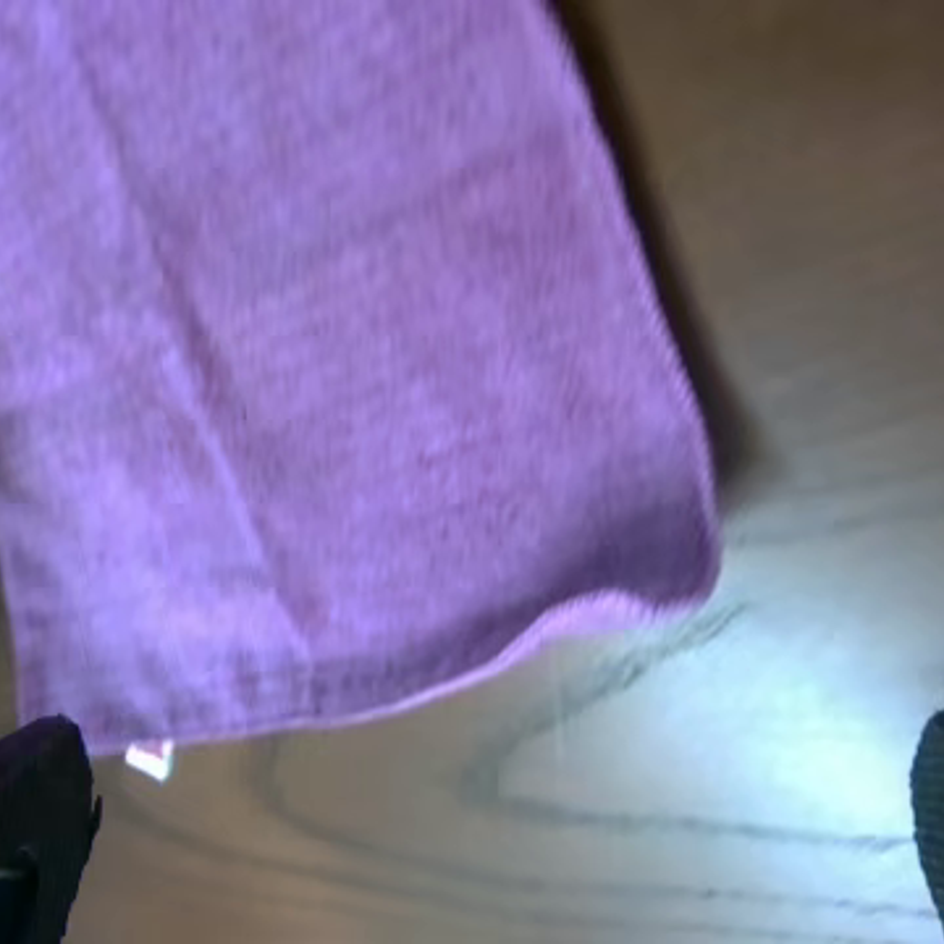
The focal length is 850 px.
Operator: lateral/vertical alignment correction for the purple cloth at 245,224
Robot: Left: 2.8 in / up: 1.3 in
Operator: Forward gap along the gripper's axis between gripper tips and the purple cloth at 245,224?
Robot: 6.9 in
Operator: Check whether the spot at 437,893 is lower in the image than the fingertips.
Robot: Yes
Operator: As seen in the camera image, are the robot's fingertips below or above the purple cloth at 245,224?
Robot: Below
